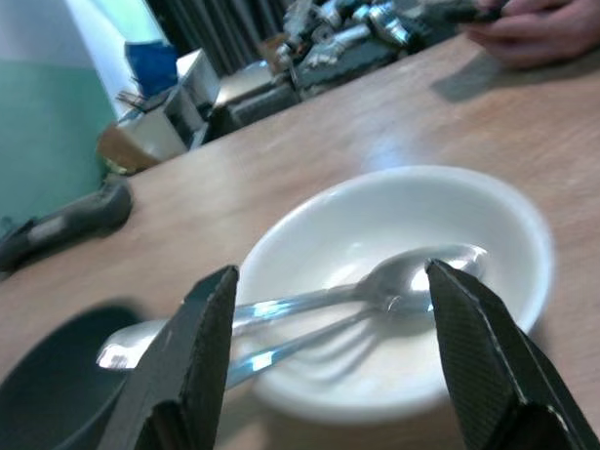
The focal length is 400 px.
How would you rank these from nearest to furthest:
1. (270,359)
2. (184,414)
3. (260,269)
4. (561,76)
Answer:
(184,414) < (270,359) < (260,269) < (561,76)

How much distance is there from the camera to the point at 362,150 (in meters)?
0.409

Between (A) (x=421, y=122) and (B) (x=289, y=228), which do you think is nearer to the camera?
(B) (x=289, y=228)

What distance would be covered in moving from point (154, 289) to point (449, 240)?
0.872 feet

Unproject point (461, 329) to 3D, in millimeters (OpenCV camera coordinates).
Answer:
(35, 23, 86)

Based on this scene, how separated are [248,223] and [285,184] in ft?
0.200

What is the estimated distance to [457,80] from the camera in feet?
1.468

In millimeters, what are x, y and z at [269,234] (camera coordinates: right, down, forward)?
(-18, 6, 230)

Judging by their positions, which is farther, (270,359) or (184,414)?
(270,359)

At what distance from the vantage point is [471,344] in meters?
0.080

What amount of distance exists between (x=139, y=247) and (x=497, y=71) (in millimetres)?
436

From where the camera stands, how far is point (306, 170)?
1.402ft

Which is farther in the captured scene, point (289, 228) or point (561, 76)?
point (561, 76)

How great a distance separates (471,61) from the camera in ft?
1.540

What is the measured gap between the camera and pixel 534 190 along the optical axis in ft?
0.836

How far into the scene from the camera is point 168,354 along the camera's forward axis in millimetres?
73

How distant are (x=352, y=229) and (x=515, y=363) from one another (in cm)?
17.0

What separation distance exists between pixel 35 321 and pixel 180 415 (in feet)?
1.429

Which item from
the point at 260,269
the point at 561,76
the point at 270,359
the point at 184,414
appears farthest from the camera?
the point at 561,76

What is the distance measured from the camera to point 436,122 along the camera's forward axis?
392mm

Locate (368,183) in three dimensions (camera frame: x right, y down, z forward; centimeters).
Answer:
(3.9, -2.4, 22.7)

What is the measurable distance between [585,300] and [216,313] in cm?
17.4

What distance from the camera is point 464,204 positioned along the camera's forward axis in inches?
7.78
